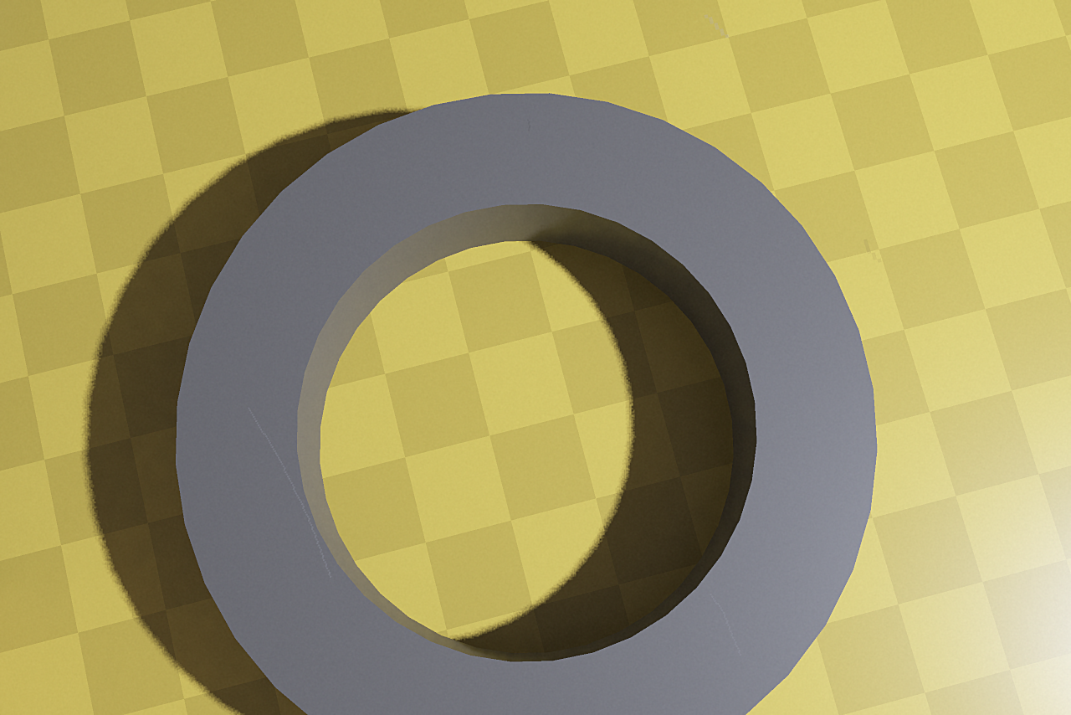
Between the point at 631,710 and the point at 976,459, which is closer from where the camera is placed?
the point at 631,710

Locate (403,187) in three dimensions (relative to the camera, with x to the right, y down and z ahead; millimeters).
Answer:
(-22, -29, 218)

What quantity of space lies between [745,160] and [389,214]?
0.235 feet

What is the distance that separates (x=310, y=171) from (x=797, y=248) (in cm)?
8.4

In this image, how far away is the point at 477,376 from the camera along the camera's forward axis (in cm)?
23.7

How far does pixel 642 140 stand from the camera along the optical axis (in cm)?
22.0

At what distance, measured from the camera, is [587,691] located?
204 millimetres

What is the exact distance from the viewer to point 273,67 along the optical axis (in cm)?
24.7

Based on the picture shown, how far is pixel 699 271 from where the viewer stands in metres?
0.216

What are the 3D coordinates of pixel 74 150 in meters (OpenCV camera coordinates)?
(-0.088, -0.039, 0.244)

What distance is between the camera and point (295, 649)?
0.205 m

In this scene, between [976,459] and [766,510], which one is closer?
[766,510]

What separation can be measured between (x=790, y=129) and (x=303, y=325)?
10.1 cm

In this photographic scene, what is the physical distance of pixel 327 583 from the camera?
8.14 inches

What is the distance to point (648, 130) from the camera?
0.722ft

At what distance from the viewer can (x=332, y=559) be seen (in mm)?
207

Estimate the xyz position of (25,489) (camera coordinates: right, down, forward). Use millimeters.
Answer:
(-93, 24, 233)

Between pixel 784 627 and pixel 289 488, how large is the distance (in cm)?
8.3

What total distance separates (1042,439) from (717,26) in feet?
0.325

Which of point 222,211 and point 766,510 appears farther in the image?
point 222,211

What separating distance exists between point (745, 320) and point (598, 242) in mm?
34
